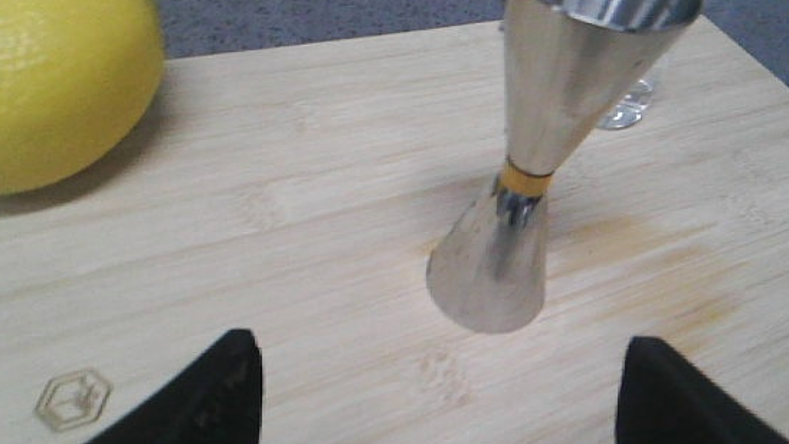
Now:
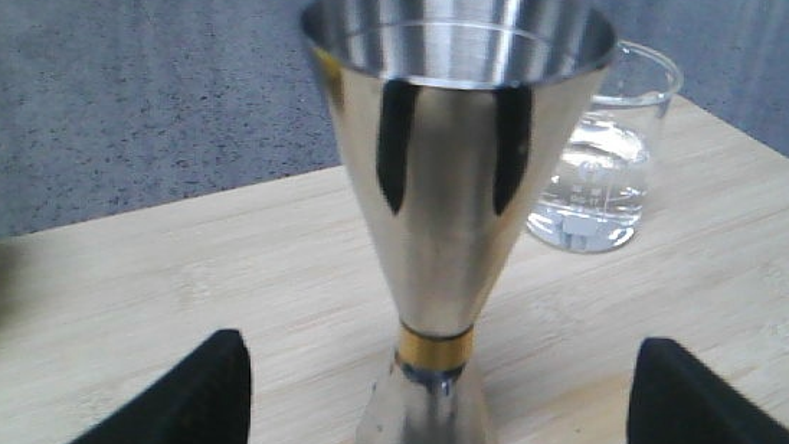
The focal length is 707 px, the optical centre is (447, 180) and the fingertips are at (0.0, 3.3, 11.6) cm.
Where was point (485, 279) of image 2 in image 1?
[573, 144]
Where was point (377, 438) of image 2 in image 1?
[474, 237]
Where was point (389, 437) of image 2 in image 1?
[484, 237]
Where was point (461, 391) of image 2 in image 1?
[536, 213]
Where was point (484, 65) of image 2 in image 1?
out of view
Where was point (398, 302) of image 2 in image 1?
[512, 148]
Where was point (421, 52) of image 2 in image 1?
out of view
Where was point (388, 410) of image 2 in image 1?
[485, 219]
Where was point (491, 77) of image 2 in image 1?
[608, 9]
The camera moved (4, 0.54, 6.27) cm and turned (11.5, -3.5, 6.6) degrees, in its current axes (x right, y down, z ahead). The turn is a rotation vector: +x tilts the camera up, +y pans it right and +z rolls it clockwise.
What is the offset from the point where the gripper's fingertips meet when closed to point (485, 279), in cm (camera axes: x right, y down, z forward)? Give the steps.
Same point in image 1: (573, 144)
Lens distortion: small
With the camera's turn undone = (573, 144) rotated by (-11.5, 3.5, -6.6) degrees = (623, 270)
Parallax in x = 623 − 485 = 138 px
Pixels from centre = 623 − 447 = 176 px
Depth = (focal length × move right − pixels from centre × move ahead) ÷ parallax = (707 × 4 − 176 × 6.27) ÷ 138 = (2828 − 1103.52) ÷ 138 = 1724.48 ÷ 138 = 12.5 cm
Right of the camera = (x − centre x) × depth ÷ focal length = (485 − 447) × 12.5 ÷ 707 = 0.7 cm
Down from the camera = (y − centre y) × depth ÷ focal length = (279 − 180) × 12.5 ÷ 707 = 1.8 cm
From the fingertips = (right, down, depth) − fingertips = (0.7, 1.8, 12.5) − (0.0, 3.3, 11.6) = (0.7, -1.5, 0.9) cm
Would the fingertips close on that exact spot? maybe
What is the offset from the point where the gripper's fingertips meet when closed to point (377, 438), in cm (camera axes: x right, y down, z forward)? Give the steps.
Same point in image 1: (474, 237)
Lens distortion: small
With the camera's turn undone = (474, 237) rotated by (-11.5, 3.5, -6.6) degrees = (534, 378)
Parallax in x = 534 − 377 = 157 px
Pixels from centre = 534 − 447 = 87 px
Depth = (focal length × move right − pixels from centre × move ahead) ÷ parallax = (707 × 4 − 87 × 6.27) ÷ 157 = (2828 − 545.49) ÷ 157 = 2282.51 ÷ 157 = 14.5 cm
Right of the camera = (x − centre x) × depth ÷ focal length = (377 − 447) × 14.5 ÷ 707 = -1.4 cm
Down from the camera = (y − centre y) × depth ÷ focal length = (438 − 180) × 14.5 ÷ 707 = 5.3 cm
From the fingertips = (right, down, depth) − fingertips = (-1.4, 5.3, 14.5) − (0.0, 3.3, 11.6) = (-1.4, 2.0, 2.9) cm
Would the fingertips close on that exact spot? no
